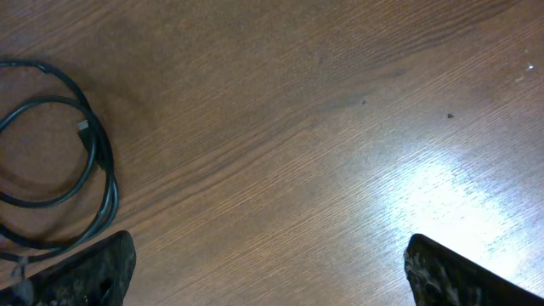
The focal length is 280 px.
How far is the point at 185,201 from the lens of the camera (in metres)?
0.256

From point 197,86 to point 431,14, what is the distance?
0.223 meters

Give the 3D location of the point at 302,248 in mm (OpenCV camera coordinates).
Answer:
(32, 94, 267)

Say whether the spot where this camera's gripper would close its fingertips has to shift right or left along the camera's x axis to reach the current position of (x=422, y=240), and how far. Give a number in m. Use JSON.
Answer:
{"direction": "right", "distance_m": 0.049}

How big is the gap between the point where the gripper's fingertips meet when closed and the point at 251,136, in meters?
0.167

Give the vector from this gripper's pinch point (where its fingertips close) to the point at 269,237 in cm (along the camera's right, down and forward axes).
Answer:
(0.0, 4.7, 16.9)

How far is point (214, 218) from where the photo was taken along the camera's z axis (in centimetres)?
25.9

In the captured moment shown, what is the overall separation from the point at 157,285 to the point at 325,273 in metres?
0.163

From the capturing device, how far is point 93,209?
0.253 metres

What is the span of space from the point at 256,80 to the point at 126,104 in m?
0.118

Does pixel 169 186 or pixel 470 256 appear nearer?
pixel 169 186

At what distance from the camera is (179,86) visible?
0.246m

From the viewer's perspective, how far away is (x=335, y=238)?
0.267 metres

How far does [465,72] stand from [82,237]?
38.7 cm

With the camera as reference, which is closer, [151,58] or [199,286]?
[151,58]

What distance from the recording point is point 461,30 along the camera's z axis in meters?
0.253

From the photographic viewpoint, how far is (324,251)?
10.54 inches

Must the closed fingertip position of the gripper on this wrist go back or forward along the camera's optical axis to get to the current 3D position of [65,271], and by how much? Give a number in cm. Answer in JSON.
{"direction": "back", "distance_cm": 2.8}

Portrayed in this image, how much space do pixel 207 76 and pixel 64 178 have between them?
16.1 cm

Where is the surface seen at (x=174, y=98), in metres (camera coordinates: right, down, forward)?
(-0.085, -0.048, 0.247)

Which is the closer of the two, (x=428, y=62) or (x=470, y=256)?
(x=428, y=62)

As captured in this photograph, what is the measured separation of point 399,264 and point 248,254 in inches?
5.92

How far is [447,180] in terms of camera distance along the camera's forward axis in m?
0.267

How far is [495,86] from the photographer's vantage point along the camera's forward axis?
0.259 metres

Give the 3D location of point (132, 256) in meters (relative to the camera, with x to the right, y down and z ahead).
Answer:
(-0.047, 0.036, 0.095)
